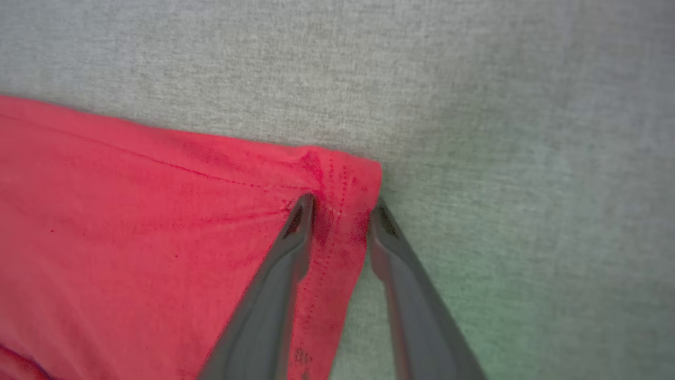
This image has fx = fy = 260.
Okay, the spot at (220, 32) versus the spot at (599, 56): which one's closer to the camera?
the spot at (599, 56)

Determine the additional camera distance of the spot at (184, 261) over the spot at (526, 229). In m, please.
0.022 m

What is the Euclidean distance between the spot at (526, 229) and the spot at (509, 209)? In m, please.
0.009 m

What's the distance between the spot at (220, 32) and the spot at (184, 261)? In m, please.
0.093 m

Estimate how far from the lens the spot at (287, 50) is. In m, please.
0.094 m

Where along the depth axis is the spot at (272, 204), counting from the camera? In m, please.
0.096 m

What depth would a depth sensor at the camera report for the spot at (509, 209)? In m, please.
0.084 m

